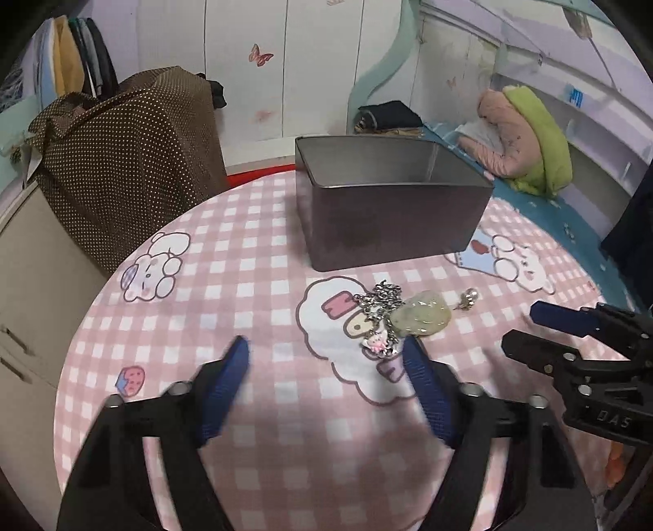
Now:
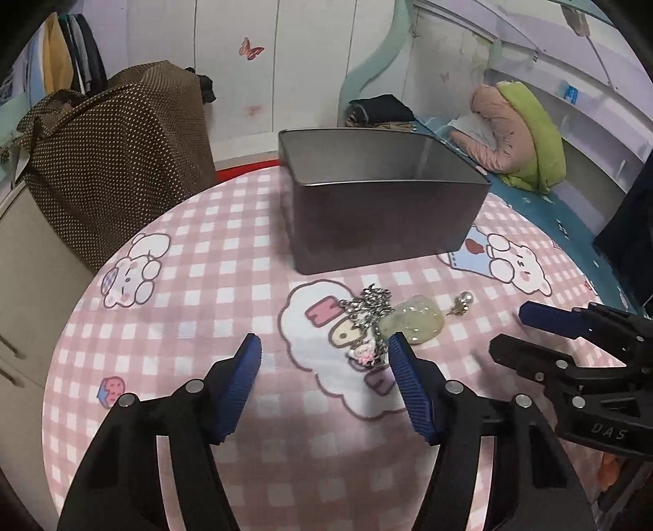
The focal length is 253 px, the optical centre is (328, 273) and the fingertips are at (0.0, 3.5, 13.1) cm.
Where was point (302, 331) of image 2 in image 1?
[318, 323]
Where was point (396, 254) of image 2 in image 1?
[406, 253]
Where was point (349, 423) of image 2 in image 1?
[363, 408]
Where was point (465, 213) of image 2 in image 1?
[470, 215]
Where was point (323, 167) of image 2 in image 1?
[337, 172]
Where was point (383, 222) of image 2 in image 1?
[394, 223]
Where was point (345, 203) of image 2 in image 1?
[360, 204]
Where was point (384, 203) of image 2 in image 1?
[395, 204]
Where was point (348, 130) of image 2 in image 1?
[359, 137]
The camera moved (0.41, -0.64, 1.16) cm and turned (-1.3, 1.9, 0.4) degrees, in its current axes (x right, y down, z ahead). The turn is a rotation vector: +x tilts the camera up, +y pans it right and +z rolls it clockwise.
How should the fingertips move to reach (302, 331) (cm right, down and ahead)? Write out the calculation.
Same point in image 1: (318, 323)
Lens distortion: small
With the camera's turn undone = (318, 323) rotated by (1.3, -1.9, -0.4) degrees = (310, 317)
Disparity in y = 317 - 331 = -14 px
Pixels from centre = 317 - 273 = 44 px
Depth = (focal length · move down - pixels from centre · move ahead) / disparity = (253 · (-0.64) - 44 · 1.16) / (-14) = (-161.92 - 51.04) / (-14) = -212.96 / (-14) = 15.2 cm
Right of the camera = (x - centre x) · depth / focal length = (302 - 328) · 15.2 / 253 = -1.6 cm
Down from the camera = (y - centre y) · depth / focal length = (331 - 273) · 15.2 / 253 = 3.5 cm
Offset = (right, down, depth) - fingertips = (-1.6, 3.5, 15.2) - (0.0, 3.5, 13.1) = (-1.6, 0.0, 2.1) cm
Between the fingers? no
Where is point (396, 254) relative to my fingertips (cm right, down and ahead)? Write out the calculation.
Same point in image 1: (406, 253)
Lens distortion: small
With the camera's turn undone = (406, 253) rotated by (1.3, -1.9, -0.4) degrees = (397, 247)
Disparity in y = 247 - 254 = -7 px, too small to triangulate
Depth ≈ 18.0 cm
Right of the camera ≈ 5.0 cm
Down from the camera ≈ -1.4 cm
Offset = (right, down, depth) - fingertips = (5.0, -1.4, 18.0) - (0.0, 3.5, 13.1) = (5.0, -4.9, 4.9) cm
Between the fingers? no
